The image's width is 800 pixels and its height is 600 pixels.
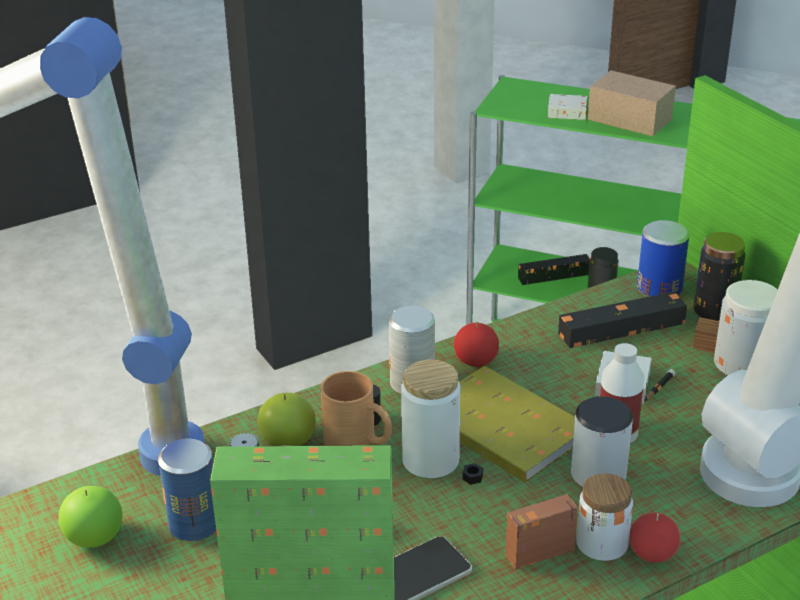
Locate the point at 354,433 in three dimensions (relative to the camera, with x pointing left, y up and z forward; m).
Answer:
(0.062, -0.182, 1.760)

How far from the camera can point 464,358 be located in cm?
192.8

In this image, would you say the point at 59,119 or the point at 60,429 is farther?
the point at 59,119

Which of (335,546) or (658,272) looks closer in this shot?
(335,546)

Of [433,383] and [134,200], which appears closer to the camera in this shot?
[134,200]

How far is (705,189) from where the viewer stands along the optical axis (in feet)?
6.878

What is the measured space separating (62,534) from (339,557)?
1.548 ft

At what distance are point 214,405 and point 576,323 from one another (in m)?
1.584

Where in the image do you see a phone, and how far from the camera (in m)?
(428,569), 1.594 m

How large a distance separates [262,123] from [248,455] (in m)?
1.837

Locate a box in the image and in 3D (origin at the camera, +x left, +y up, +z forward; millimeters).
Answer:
(622,319), at (-343, -30, 1992)

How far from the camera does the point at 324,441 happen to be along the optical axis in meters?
1.797

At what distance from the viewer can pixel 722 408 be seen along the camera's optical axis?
1.679 metres

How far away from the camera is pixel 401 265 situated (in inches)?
154.01

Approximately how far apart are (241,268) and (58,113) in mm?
767

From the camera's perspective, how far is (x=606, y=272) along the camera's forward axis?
10.598 feet

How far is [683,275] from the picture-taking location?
2090mm

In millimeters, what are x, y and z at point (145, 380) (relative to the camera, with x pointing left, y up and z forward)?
(329, -104, 1672)

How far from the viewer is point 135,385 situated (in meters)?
3.432
